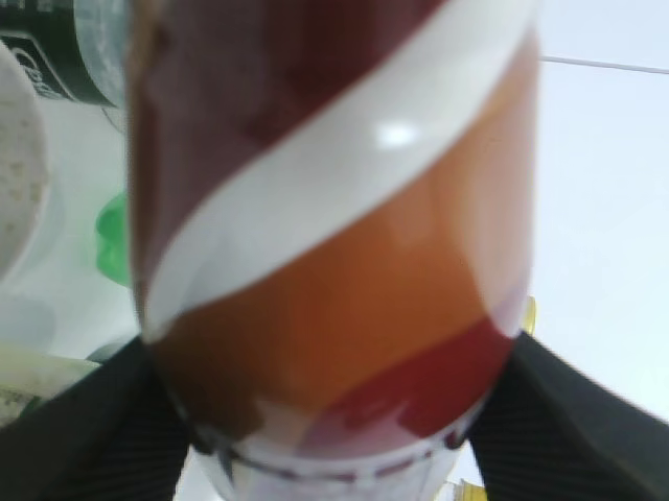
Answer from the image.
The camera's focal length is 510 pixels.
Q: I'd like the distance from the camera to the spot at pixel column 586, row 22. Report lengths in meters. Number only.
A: 0.406
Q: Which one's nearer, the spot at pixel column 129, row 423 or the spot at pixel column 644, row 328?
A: spot at pixel column 129, row 423
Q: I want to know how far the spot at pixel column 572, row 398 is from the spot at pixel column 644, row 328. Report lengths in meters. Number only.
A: 0.439
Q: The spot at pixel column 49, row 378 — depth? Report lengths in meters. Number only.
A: 0.159
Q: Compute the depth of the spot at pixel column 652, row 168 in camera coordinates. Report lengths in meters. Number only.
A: 0.418
